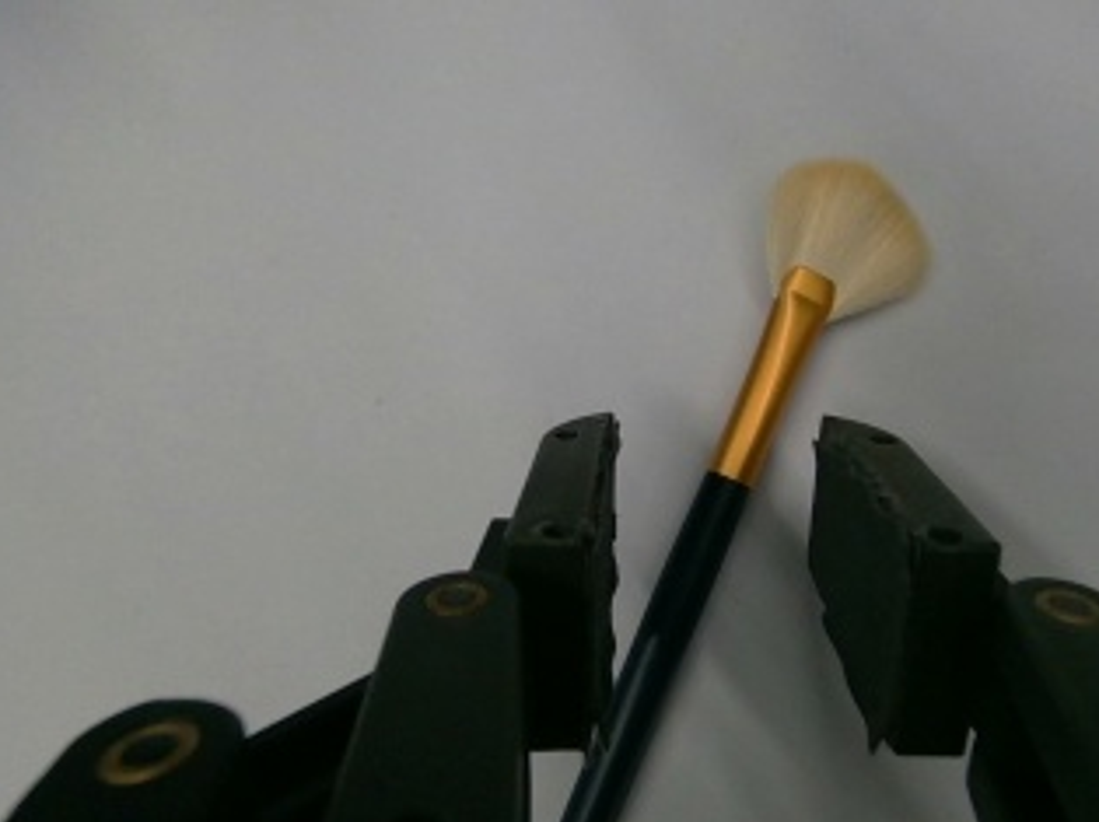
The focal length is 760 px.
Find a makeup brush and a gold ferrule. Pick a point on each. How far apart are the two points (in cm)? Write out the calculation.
Makeup brush: at (848, 250), depth ≈ 11.8 cm
Gold ferrule: at (806, 292), depth ≈ 11.8 cm
Offset across the image ≈ 0.9 cm
Depth offset = 11.8 - 11.8 = 0.0 cm
Distance = √(offset across the image² + depth offset²) = √(0.9² + 0.0²) = 0.9 cm
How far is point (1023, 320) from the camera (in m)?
0.118
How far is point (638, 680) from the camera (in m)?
0.112
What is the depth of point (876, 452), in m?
0.085
